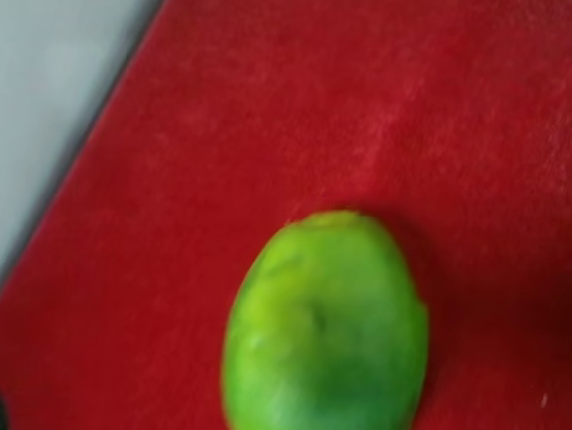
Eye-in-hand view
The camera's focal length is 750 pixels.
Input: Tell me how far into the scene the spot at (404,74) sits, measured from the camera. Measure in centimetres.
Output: 29.0 centimetres
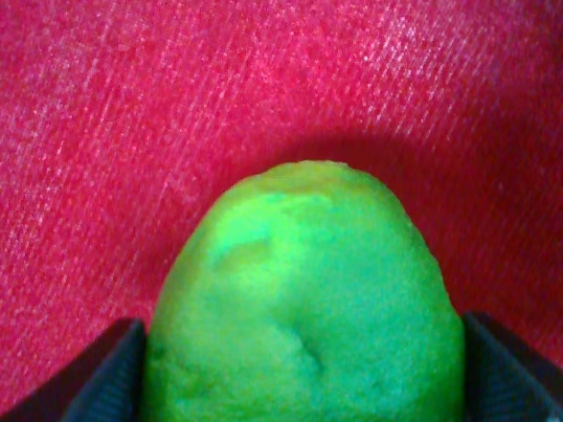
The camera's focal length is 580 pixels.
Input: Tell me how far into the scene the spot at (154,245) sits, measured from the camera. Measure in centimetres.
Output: 14.7 centimetres
